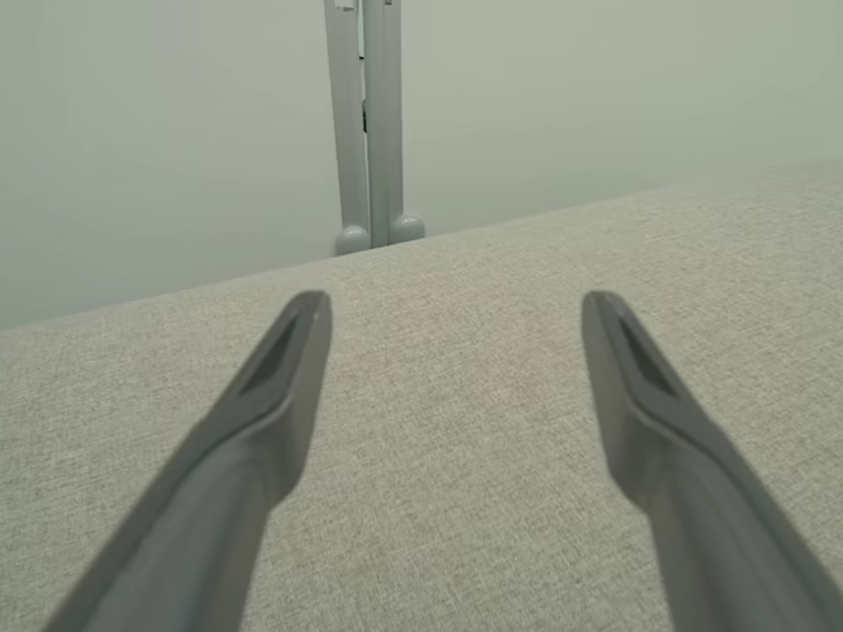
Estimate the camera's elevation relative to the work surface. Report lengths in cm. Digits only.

17.7

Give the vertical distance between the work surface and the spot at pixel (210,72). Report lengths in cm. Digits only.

5.7

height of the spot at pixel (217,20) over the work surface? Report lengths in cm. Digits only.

10.0

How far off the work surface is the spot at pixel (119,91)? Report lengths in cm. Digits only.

4.8

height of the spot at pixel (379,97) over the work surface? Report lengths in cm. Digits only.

1.6

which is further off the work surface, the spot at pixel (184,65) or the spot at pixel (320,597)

spot at pixel (184,65)

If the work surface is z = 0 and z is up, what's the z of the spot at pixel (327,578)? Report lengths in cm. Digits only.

0.0

